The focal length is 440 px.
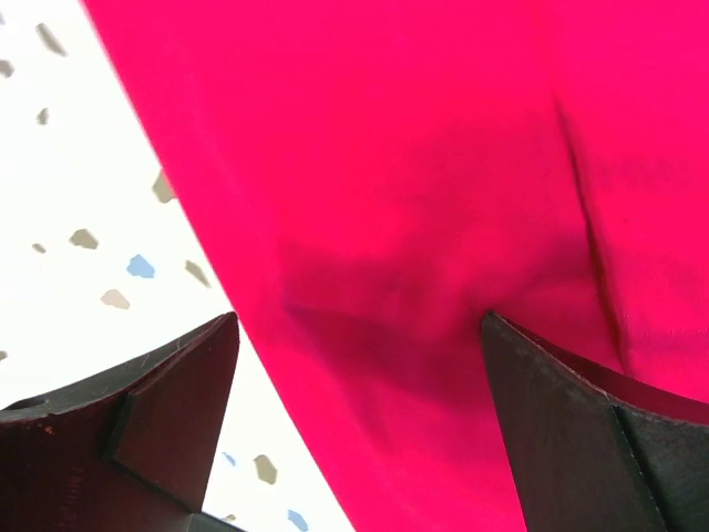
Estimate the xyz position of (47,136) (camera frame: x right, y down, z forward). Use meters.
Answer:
(-0.135, -0.058, 0.184)

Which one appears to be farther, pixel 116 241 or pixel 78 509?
pixel 116 241

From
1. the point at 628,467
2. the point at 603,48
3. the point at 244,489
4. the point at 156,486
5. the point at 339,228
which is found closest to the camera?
the point at 628,467

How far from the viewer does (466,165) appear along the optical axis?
0.132 metres

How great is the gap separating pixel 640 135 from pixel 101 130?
19.0 cm

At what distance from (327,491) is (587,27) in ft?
0.669

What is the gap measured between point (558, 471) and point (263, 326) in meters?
0.117

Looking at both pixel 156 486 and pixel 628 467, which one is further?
pixel 156 486

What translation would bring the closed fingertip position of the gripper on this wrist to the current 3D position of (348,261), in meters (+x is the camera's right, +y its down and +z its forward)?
(-0.004, -0.022, 0.001)

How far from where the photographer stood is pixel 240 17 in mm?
138

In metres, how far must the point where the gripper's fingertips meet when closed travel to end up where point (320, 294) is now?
0.019

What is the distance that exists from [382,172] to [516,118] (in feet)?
0.140

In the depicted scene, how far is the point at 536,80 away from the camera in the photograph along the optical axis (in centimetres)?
12.0

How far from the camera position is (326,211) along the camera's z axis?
14.9 cm

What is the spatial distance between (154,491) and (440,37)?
13.5 centimetres

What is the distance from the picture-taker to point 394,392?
165 millimetres

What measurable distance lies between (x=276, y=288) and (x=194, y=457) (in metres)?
0.069

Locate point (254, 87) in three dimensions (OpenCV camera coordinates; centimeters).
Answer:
(-3.6, -6.2, 14.4)

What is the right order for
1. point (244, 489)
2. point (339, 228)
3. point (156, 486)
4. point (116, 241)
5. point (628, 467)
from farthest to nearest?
point (244, 489)
point (116, 241)
point (339, 228)
point (156, 486)
point (628, 467)

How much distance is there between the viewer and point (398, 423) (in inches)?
6.61

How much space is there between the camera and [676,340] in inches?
5.00

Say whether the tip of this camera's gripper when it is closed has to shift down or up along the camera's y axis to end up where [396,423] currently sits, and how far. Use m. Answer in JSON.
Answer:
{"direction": "down", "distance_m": 0.040}

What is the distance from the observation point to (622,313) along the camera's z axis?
0.129 metres

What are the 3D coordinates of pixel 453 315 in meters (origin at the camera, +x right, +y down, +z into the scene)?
(0.030, 0.014, 0.147)

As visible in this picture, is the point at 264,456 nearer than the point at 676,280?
No

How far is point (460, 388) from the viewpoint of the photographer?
6.16 inches

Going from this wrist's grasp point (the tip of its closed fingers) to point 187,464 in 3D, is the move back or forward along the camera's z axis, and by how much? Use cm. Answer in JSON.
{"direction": "back", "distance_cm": 4.3}
